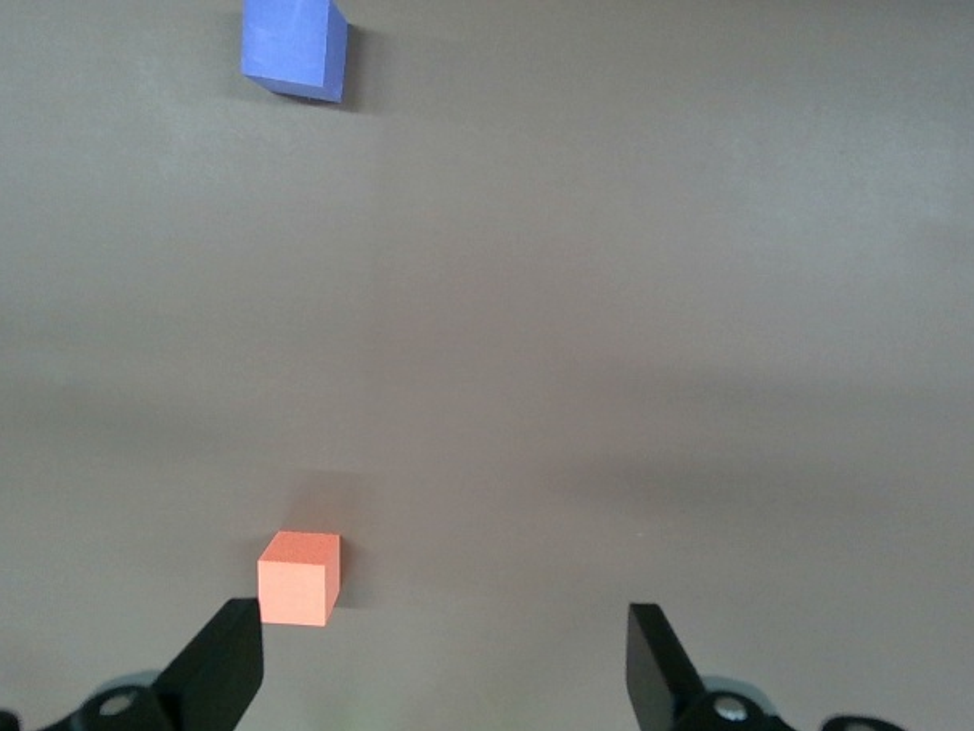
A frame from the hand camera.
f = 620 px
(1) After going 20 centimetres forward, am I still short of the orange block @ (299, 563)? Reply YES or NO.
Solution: YES.
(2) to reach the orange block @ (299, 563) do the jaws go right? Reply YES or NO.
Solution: NO.
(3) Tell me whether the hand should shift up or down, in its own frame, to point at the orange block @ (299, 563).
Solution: You'd move down.
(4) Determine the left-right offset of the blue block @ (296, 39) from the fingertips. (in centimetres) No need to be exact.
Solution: My estimate is 13 centimetres left.
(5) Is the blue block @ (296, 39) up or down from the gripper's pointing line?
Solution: It's up in the gripper's frame.
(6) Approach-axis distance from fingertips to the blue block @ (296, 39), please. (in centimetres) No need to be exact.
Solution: 31 centimetres more.
